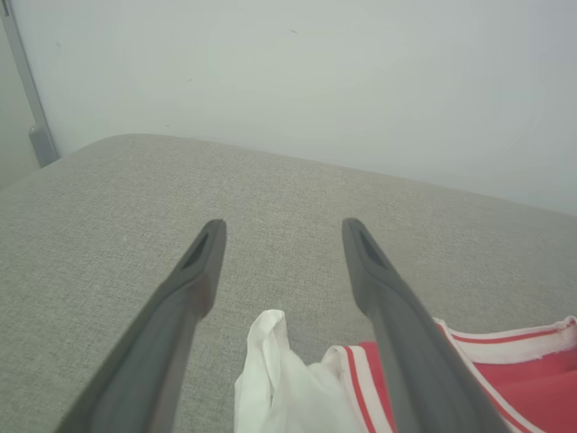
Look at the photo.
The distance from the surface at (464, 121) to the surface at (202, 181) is 0.51 m.
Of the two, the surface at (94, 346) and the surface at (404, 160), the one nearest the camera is the surface at (94, 346).
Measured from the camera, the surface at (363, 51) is 0.53 m away.
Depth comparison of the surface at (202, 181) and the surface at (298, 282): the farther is the surface at (202, 181).
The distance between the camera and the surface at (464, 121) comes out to 0.56 m.
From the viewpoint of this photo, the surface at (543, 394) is 0.18 m away.
